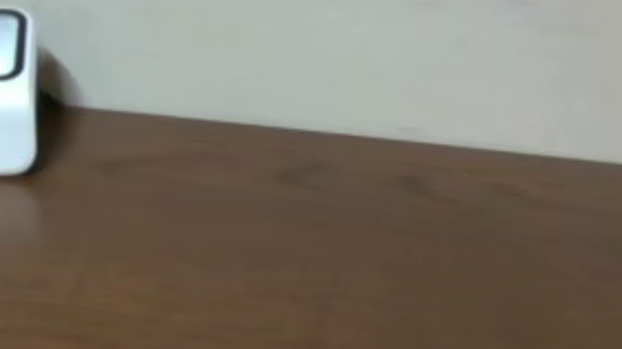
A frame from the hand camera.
Q: In the actual world, the surface at 141,276 is how far from the surface at 132,34? Answer in centimeters.
A: around 24.0 cm
Q: In the actual world, the surface at 183,167 is how far from the surface at 118,181? Answer in centimeters.
A: around 5.2 cm
Q: In the actual world, the surface at 303,170 is how far from the surface at 225,327? Answer in centimeters.
A: around 20.2 cm
Q: Which one is less deep in the scene, the surface at 183,167 or the surface at 141,276?
A: the surface at 141,276
Q: camera to the surface at 225,327 distance pls
Answer in centimeters.
A: around 37.8 cm
